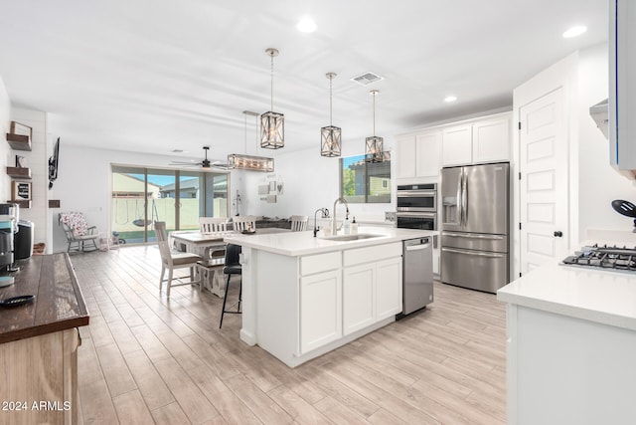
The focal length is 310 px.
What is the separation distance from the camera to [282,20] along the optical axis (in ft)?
7.90

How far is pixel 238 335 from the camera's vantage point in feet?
9.28

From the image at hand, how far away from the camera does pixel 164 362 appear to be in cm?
236

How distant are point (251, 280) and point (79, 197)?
7.32 meters

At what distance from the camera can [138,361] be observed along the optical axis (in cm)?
238

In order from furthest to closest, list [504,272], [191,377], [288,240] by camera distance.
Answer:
1. [504,272]
2. [288,240]
3. [191,377]

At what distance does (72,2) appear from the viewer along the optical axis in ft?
7.12

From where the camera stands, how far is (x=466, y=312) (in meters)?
3.45

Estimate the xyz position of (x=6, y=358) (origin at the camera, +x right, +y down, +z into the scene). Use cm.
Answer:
(-105, 49, 104)

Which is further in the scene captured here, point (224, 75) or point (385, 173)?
point (385, 173)

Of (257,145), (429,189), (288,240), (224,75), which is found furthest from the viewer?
(257,145)

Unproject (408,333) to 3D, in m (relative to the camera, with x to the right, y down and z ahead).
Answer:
(0.86, 1.14, 2.88)

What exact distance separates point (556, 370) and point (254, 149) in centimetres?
734

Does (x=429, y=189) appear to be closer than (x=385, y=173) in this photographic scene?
Yes

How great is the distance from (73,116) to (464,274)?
6.57 m

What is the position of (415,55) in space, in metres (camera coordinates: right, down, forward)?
(0.95, -1.53, 2.97)

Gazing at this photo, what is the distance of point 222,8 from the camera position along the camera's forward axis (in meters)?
2.26

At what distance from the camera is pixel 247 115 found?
492cm

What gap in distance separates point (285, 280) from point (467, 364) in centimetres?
152

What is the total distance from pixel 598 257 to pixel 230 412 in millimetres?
2212

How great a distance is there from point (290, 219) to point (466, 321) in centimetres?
465

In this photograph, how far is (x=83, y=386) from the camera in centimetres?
207

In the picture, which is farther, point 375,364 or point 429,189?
point 429,189
